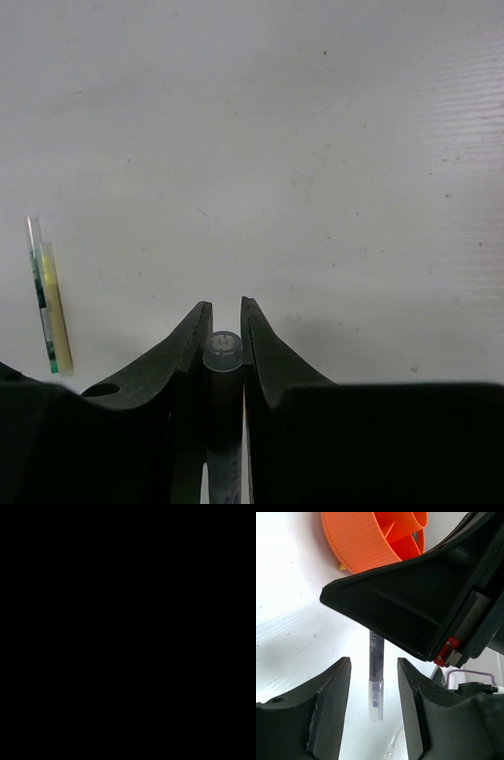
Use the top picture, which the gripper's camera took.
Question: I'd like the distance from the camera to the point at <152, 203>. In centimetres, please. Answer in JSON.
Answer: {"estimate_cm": 29.8}

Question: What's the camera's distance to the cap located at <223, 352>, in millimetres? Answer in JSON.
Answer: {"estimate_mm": 107}

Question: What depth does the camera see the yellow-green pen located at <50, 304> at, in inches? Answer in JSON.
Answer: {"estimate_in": 13.9}

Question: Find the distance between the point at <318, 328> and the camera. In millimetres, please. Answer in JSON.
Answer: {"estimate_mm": 243}

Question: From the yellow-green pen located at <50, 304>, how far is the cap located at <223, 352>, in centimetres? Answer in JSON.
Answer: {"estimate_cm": 29.8}

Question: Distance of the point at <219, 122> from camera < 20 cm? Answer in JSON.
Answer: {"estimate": false}

